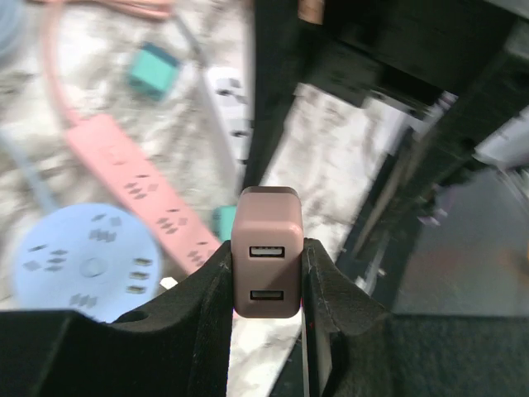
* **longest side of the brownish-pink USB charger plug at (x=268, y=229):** 0.05 metres
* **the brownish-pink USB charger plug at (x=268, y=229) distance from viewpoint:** 0.12 metres
